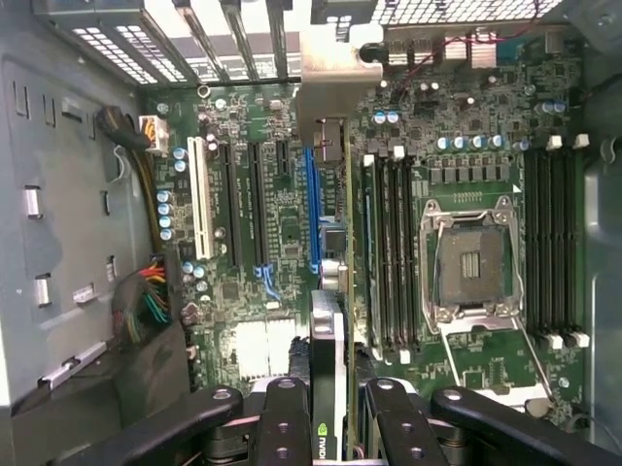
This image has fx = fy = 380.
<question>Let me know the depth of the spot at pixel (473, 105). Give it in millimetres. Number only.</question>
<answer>281</answer>
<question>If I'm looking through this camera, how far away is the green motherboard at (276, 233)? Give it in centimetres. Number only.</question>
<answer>28.5</answer>
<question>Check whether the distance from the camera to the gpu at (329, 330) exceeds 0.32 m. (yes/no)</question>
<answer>no</answer>
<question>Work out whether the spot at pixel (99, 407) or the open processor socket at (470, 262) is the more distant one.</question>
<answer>open processor socket at (470, 262)</answer>
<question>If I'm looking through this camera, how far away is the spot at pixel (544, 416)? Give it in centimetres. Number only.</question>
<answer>30.1</answer>
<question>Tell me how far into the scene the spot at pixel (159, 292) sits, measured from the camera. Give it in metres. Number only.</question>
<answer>0.262</answer>
